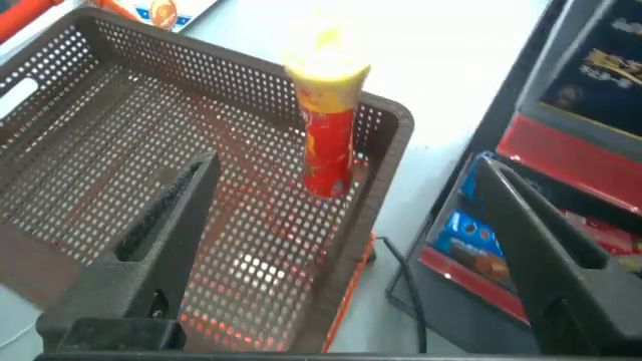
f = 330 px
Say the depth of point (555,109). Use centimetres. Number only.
29.0
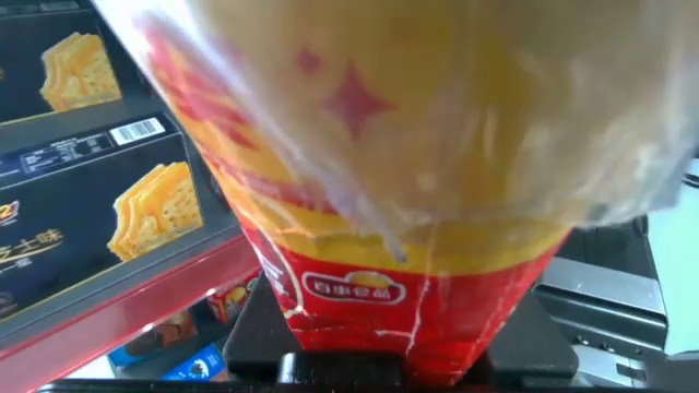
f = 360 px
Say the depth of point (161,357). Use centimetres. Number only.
52.8
